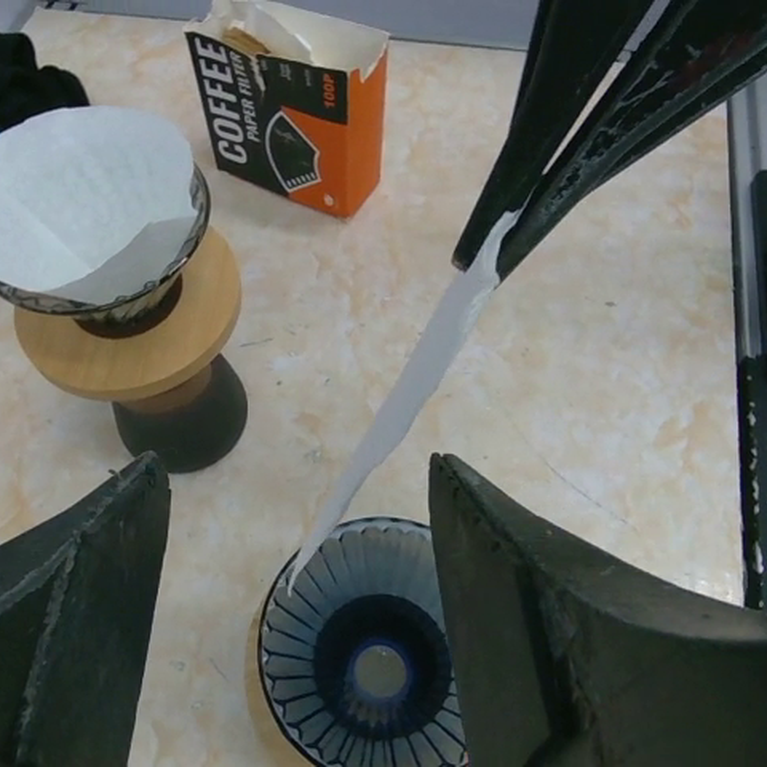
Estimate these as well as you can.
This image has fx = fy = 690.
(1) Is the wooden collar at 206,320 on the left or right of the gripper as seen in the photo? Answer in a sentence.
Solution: Relative to the gripper, the wooden collar at 206,320 is on the left.
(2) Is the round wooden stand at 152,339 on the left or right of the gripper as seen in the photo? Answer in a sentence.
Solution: Relative to the gripper, the round wooden stand at 152,339 is on the left.
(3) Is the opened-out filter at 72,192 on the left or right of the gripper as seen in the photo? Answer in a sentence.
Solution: Relative to the gripper, the opened-out filter at 72,192 is on the left.
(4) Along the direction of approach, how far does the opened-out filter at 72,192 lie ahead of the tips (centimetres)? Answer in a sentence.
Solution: Moving straight along its axis, the tool tip reaches the level of the opened-out filter at 72,192 after 20.0 centimetres.
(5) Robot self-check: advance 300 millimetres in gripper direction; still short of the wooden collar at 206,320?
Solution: no
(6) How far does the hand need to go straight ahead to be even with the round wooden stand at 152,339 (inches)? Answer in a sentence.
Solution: Along where the gripper points, the separation between its tips and the round wooden stand at 152,339 is 6.2 inches.
